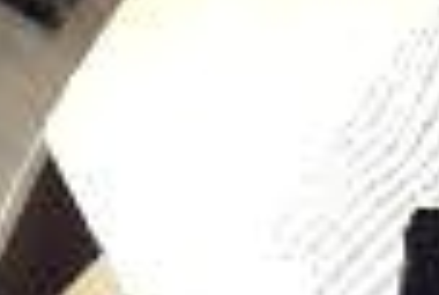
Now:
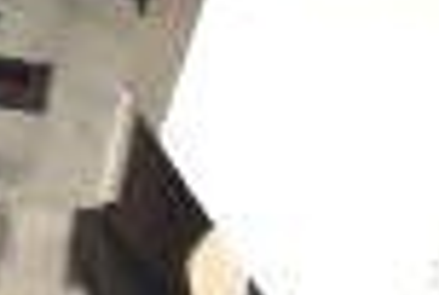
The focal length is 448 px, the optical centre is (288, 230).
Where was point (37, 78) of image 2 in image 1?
out of view
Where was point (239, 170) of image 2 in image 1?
[118, 134]
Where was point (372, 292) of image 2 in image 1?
[248, 219]
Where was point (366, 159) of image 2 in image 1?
[263, 76]
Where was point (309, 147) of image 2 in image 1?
[199, 87]
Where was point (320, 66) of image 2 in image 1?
[229, 12]
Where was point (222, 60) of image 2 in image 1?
[130, 40]
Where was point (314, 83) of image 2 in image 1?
[220, 27]
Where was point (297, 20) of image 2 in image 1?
out of view
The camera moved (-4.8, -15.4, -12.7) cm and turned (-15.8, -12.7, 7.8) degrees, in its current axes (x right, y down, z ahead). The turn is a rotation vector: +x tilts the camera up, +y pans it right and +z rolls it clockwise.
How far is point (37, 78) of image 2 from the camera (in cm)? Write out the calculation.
Match in image 1: out of view, so can't triangulate
Estimated depth ~ 244.2 cm
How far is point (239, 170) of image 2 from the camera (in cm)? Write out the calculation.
Match in image 1: (118, 134)
Lens distortion: too large to triangulate
Estimated depth ~ 64.1 cm
